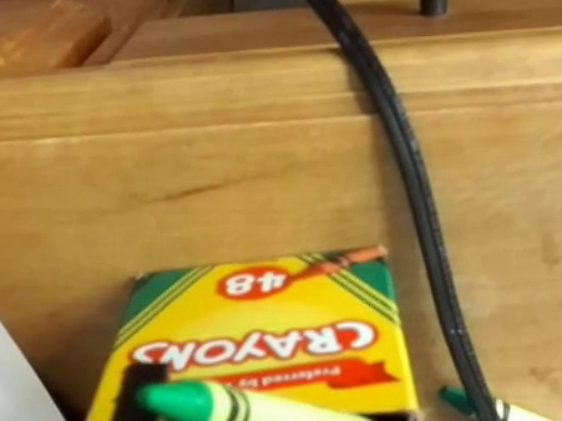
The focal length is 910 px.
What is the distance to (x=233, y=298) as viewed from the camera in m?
0.244

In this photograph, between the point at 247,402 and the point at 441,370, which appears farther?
the point at 441,370

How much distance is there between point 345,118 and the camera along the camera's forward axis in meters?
0.253

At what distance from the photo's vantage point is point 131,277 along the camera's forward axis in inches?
10.65

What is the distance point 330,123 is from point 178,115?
42 mm

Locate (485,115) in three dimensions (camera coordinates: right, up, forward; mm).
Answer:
(55, 25, 253)

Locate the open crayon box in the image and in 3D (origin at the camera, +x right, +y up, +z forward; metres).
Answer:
[266,321], at (-0.004, -0.028, 0.230)

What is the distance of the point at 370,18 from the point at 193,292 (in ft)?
0.413

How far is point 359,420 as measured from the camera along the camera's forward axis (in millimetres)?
188

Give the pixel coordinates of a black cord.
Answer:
(420, 206)

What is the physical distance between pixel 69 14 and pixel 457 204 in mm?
199

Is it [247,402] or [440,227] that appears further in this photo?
[440,227]

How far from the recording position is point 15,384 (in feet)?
0.835

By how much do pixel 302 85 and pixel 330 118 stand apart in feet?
0.040

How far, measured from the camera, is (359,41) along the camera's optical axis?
254 millimetres

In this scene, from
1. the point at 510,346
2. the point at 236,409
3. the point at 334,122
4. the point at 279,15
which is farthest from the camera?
the point at 279,15

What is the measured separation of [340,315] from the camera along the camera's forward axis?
228 mm

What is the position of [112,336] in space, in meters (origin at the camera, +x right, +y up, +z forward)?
(-0.052, -0.039, 0.278)

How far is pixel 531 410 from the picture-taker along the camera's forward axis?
0.939 ft
